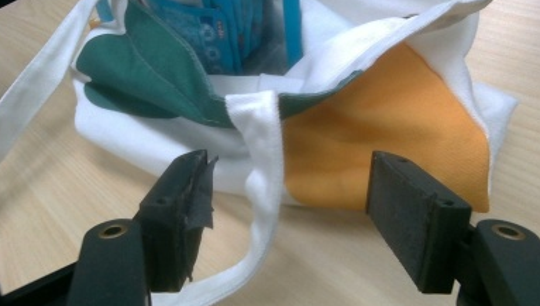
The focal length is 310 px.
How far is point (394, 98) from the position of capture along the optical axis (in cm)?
17.1

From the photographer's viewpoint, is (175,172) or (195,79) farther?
(195,79)

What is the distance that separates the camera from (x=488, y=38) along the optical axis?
268mm

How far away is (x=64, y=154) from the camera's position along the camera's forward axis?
0.809 feet

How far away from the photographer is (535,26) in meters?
0.269

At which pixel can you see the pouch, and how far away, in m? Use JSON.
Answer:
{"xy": [244, 24], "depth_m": 0.202}

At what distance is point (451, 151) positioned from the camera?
0.516ft

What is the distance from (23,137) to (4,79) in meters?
0.113

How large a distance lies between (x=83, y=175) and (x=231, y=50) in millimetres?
148

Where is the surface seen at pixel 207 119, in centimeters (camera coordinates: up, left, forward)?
(1.9, 3.6, 17.4)

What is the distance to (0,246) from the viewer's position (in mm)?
202

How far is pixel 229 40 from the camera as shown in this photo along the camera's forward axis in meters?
0.203

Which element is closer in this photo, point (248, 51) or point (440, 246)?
point (440, 246)

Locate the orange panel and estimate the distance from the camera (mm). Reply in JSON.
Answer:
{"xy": [399, 123], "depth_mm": 167}

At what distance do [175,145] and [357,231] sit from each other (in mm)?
122

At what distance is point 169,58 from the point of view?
17.5 cm

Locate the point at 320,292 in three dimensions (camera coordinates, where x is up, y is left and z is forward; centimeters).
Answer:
(-7.3, -2.7, 16.2)

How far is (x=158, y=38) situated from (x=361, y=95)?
123mm

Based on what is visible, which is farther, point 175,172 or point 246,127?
point 246,127
